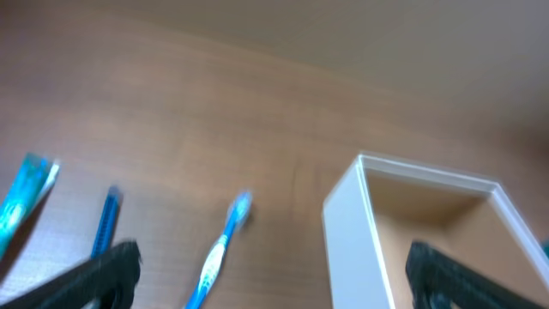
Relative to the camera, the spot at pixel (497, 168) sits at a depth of 533 mm.
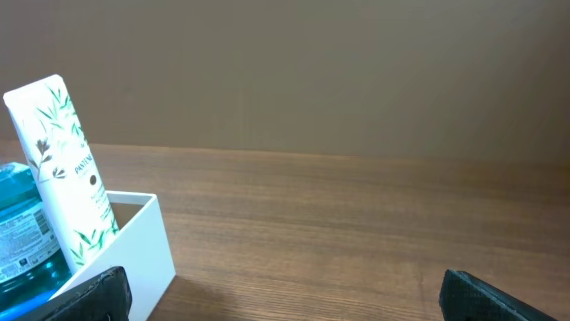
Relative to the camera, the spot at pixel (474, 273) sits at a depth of 341 mm.
